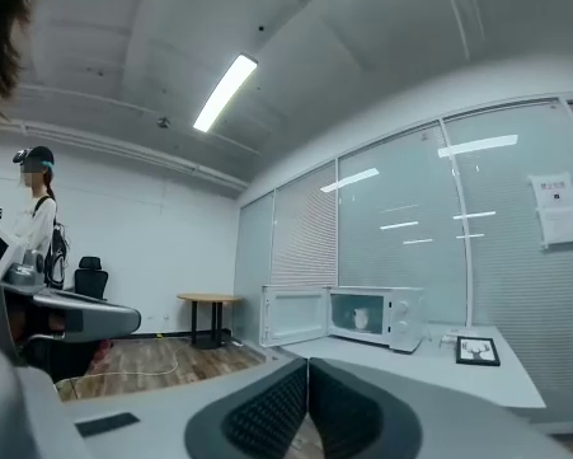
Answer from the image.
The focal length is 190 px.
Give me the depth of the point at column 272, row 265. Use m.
About 2.51 meters.
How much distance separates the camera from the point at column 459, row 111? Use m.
About 1.12 meters.
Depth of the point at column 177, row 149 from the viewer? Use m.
About 3.09 meters.
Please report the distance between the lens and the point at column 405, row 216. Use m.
About 1.34 meters.
